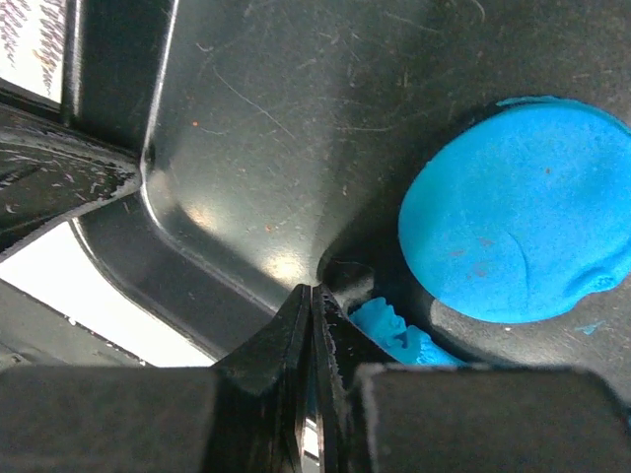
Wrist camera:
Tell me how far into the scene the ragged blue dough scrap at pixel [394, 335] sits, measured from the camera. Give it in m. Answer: 0.139 meters
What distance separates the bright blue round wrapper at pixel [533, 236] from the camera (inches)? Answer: 4.4 inches
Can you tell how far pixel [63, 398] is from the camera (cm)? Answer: 3.3 centimeters
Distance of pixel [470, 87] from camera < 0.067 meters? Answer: no
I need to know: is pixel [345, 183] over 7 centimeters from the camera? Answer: yes
